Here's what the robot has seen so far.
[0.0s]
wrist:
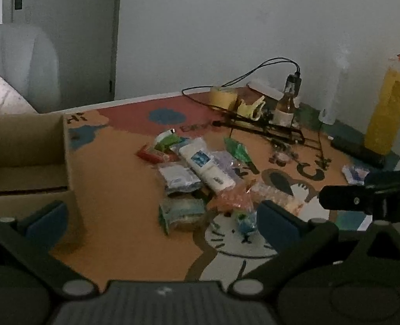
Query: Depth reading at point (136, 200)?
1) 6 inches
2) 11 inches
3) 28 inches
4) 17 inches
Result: 4) 17 inches
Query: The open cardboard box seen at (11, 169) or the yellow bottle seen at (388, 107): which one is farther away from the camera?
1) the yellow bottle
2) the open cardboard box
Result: 1) the yellow bottle
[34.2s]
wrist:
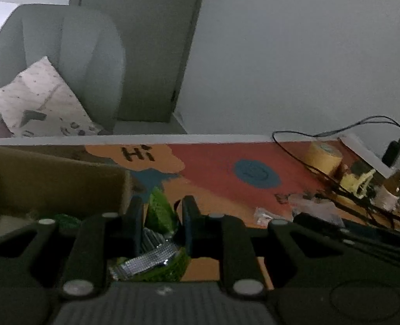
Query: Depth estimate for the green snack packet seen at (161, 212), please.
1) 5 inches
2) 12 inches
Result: 1) 5 inches
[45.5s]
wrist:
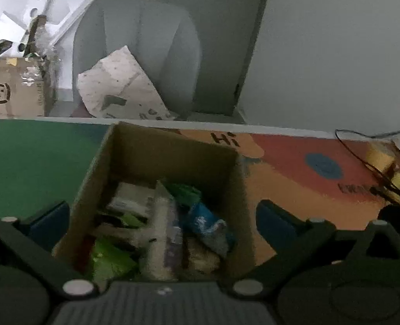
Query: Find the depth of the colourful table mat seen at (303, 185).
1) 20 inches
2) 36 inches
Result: 1) 20 inches
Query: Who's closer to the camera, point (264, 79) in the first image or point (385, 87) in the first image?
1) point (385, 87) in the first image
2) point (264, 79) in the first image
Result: 1) point (385, 87) in the first image
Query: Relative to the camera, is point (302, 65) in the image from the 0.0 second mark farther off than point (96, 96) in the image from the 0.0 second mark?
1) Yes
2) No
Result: 2) No
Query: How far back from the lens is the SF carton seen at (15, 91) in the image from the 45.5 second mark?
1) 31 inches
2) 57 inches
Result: 2) 57 inches
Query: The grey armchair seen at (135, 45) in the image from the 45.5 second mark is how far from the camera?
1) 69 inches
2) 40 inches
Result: 2) 40 inches
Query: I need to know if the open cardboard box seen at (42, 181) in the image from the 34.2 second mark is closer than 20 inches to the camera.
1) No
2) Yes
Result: 2) Yes
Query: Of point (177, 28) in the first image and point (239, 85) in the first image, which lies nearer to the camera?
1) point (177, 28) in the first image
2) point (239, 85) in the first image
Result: 2) point (239, 85) in the first image
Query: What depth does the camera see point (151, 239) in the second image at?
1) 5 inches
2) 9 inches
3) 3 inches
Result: 1) 5 inches
